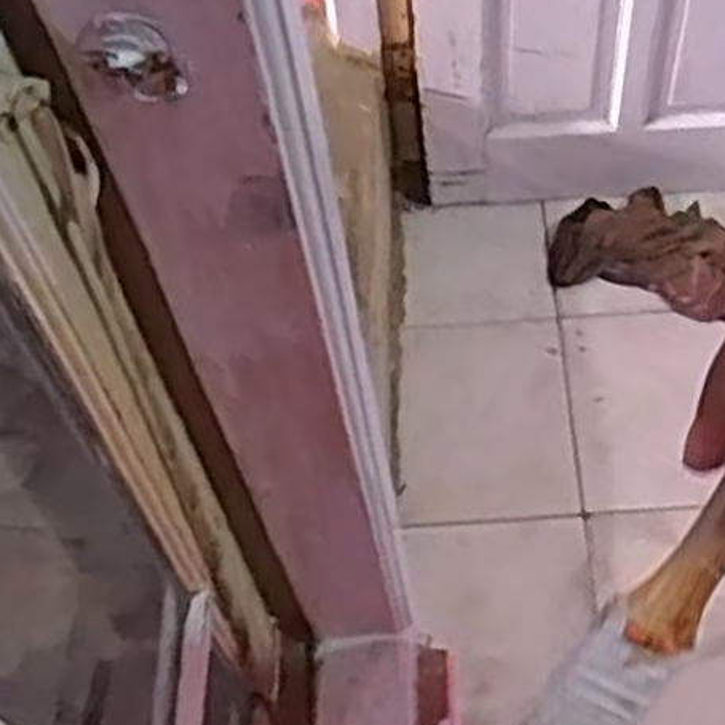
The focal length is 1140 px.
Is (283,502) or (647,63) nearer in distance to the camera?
(283,502)

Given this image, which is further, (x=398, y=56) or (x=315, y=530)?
(x=398, y=56)

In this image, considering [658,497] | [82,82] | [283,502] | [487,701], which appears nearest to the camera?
[82,82]

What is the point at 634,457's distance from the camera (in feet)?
4.986

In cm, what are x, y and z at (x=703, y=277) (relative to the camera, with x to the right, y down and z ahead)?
(49.7, -12.3, 162.6)

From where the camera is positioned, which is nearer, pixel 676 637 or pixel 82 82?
pixel 676 637

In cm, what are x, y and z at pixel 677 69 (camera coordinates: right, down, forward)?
(44.5, -41.2, 155.1)

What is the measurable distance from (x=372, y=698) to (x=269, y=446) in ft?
1.058

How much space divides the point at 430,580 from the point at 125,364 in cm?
102.8

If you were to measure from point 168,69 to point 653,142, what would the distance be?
1.388 metres

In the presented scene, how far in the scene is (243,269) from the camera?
0.495 meters

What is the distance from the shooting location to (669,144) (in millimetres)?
1657

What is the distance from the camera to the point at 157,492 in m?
0.563

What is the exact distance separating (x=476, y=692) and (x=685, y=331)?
60.1 cm

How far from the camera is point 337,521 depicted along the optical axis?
0.712 meters

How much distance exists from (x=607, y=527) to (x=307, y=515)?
848 millimetres

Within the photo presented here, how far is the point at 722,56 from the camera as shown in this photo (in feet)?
5.036

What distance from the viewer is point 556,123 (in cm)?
162.4

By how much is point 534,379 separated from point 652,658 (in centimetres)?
134.8

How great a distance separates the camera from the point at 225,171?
1.422 ft

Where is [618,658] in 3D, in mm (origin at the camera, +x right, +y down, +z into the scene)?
(63, 73, 285)

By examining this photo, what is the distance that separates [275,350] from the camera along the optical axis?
1.828 ft

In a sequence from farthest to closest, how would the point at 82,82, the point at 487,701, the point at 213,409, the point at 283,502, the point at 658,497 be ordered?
the point at 658,497 → the point at 487,701 → the point at 283,502 → the point at 213,409 → the point at 82,82
